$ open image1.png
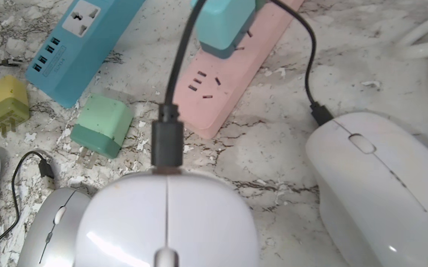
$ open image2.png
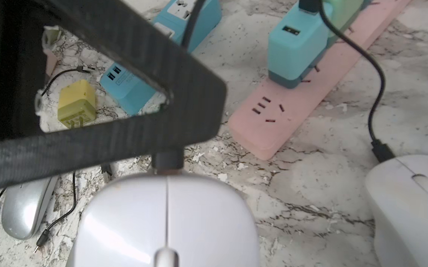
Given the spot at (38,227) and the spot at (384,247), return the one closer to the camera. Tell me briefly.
The spot at (384,247), I think.
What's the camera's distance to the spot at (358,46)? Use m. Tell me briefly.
Approximately 0.237 m.
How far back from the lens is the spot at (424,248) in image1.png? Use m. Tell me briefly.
Estimated at 0.155 m.
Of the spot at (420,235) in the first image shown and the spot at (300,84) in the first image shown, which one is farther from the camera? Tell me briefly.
The spot at (300,84) in the first image shown lies farther out.
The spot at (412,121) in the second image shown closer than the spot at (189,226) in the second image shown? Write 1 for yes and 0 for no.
0
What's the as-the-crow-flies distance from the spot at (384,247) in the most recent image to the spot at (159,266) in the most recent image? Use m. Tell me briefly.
Looks like 0.180 m.
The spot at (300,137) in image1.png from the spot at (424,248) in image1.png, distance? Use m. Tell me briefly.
Roughly 0.089 m.
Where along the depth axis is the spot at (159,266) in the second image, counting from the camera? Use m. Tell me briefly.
Roughly 0.064 m.
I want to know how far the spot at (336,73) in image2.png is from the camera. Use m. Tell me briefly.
I'd say 0.231 m.
